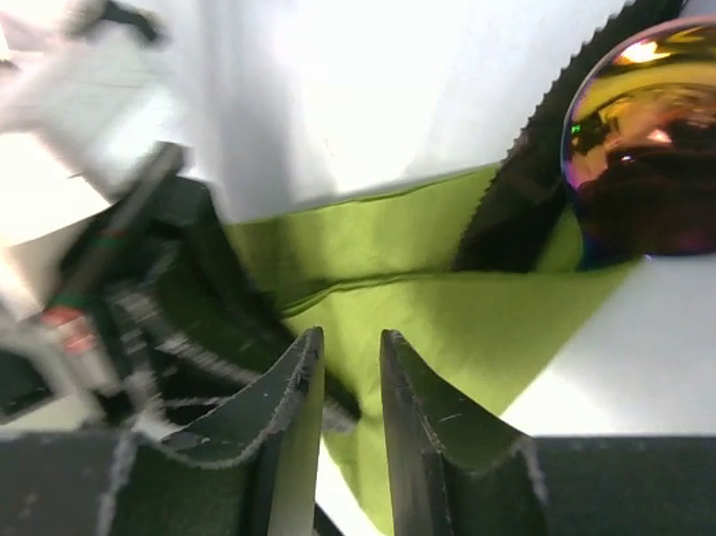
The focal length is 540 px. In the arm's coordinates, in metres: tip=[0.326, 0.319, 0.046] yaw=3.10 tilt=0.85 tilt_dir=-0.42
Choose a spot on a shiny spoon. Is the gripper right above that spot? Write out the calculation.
Shiny spoon: at (679, 135)
Spot straight below the gripper: (420, 294)
Gap right in the image ≈ 0.058 m
Gap up in the image ≈ 0.067 m
Image right, in the arm's axes = (cos(yaw), sin(yaw)) = (cos(3.10), sin(3.10)) = (-0.999, 0.042)
Image up, in the arm's axes = (-sin(yaw), cos(yaw)) = (-0.042, -0.999)
Move = gap right × image right + gap up × image up = 0.058 × (-0.999, 0.042) + 0.067 × (-0.042, -0.999) = (-0.061, -0.064) m
Goal = tip + move = (0.326, 0.319) + (-0.061, -0.064) = (0.265, 0.255) m
Length of the move = √((-0.061)² + (-0.064)²) = 0.088 m
Lined up (within 0.02 m)? 0.088 ≥ 0.02, so no
